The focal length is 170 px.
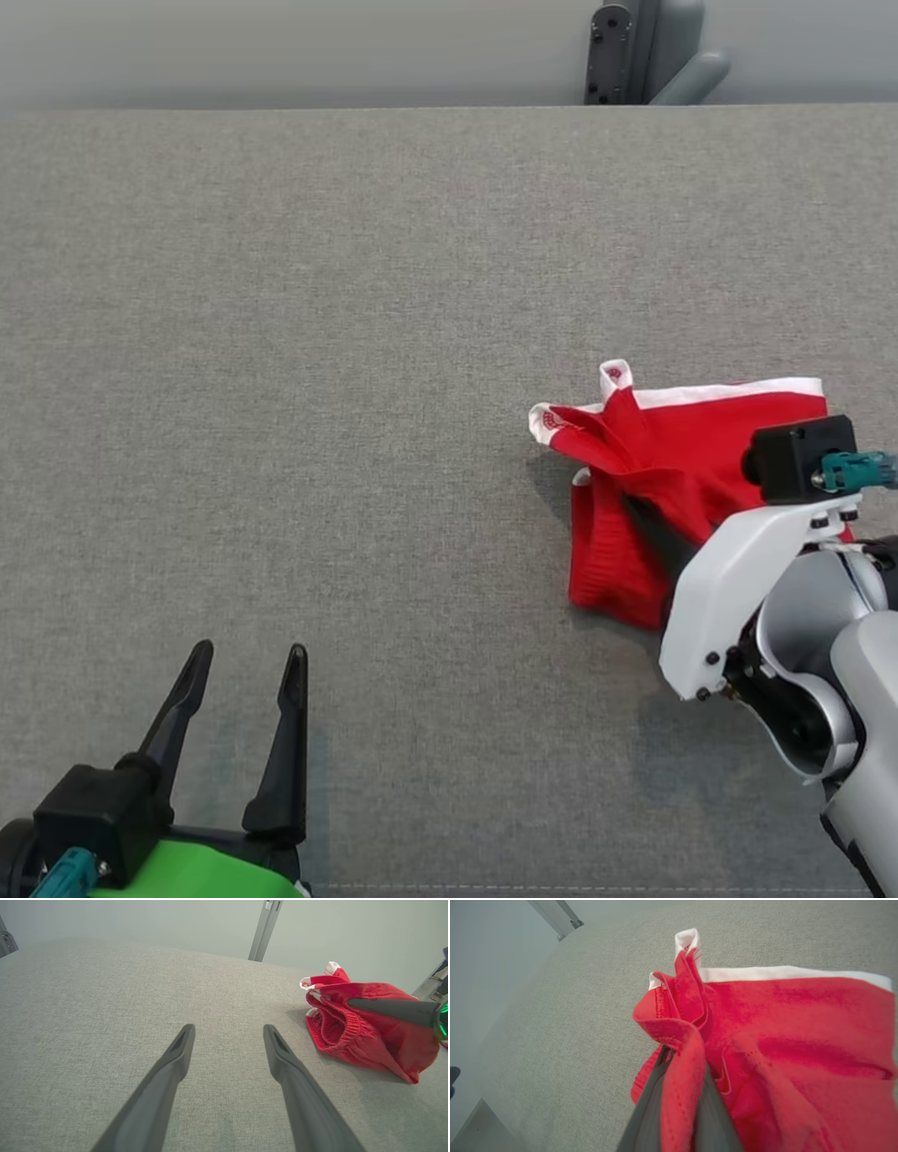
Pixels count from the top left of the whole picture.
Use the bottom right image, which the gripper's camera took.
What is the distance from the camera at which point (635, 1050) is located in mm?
194

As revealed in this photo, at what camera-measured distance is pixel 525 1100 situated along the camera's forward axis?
0.228 meters

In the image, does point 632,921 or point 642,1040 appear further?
point 632,921

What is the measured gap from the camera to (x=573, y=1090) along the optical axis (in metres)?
0.203

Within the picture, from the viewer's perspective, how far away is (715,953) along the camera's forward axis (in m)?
0.217

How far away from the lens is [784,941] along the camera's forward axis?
189mm

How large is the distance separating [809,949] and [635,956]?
23.3 centimetres

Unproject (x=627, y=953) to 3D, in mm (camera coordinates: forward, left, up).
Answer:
(296, 79, 123)

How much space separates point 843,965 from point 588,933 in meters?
0.479

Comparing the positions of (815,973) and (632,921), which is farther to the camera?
(632,921)

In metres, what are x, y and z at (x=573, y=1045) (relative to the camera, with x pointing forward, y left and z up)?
(0.238, 0.138, -0.029)

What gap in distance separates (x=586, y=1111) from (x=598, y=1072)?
0.137 ft

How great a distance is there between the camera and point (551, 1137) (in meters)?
0.190

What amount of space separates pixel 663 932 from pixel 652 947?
3.7cm

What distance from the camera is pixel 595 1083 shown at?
195 mm

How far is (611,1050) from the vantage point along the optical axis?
0.208 metres

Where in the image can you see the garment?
(782,1023)

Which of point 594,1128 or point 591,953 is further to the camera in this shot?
point 591,953
